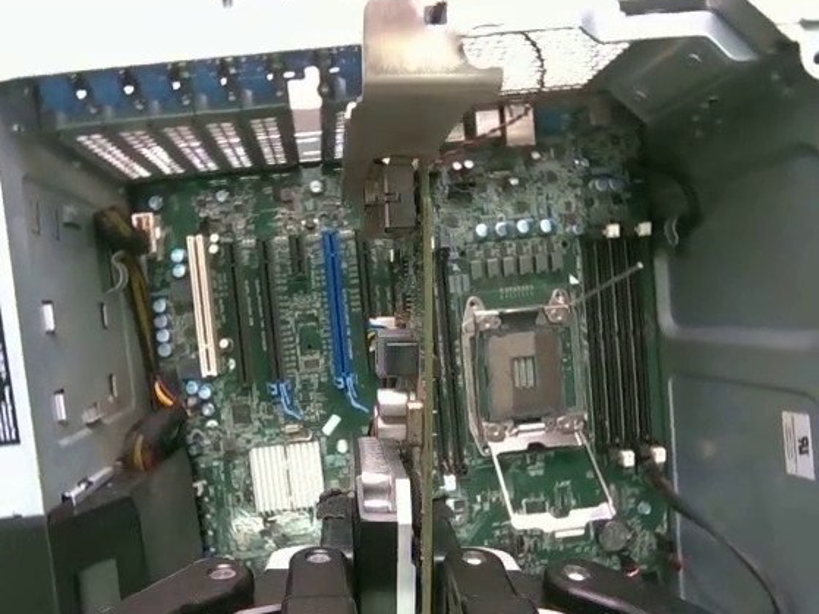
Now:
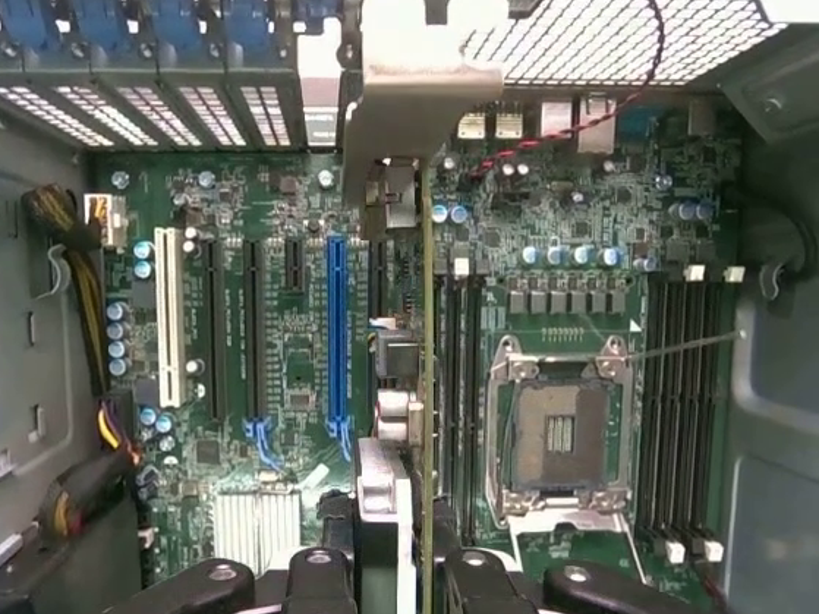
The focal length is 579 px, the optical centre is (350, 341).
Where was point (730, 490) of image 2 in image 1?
[667, 405]
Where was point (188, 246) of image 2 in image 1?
[213, 249]
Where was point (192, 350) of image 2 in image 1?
[223, 332]
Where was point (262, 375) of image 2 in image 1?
[280, 347]
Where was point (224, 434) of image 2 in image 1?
[253, 397]
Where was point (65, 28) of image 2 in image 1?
[130, 91]
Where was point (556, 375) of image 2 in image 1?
[514, 324]
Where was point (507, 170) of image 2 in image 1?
[456, 166]
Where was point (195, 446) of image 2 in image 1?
[231, 409]
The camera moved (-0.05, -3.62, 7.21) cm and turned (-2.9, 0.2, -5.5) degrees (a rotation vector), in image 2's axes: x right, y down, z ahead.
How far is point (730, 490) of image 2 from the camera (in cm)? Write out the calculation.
In image 1: (667, 405)
Lens distortion: small
With the camera's turn undone = (667, 405) rotated by (2.9, -0.2, 5.5) degrees = (656, 405)
Parallax in y = 405 - 490 = -85 px
Pixels from centre = 405 - 341 = 64 px
Depth = (focal length * move down - pixels from centre * move ahead) / parallax = (579 * (-3.62) - 64 * 7.21) / (-85) = (-2095.98 - 461.44) / (-85) = -2557.42 / (-85) = 30.1 cm
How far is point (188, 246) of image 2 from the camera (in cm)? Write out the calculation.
In image 1: (213, 249)
Lens distortion: small
With the camera's turn undone = (213, 249) rotated by (2.9, -0.2, 5.5) degrees = (220, 206)
Parallax in y = 206 - 246 = -40 px
Pixels from centre = 206 - 341 = -135 px
Depth = (focal length * move down - pixels from centre * move ahead) / parallax = (579 * (-3.62) - (-135) * 7.21) / (-40) = (-2095.98 - (-973.35)) / (-40) = -1122.63 / (-40) = 28.1 cm
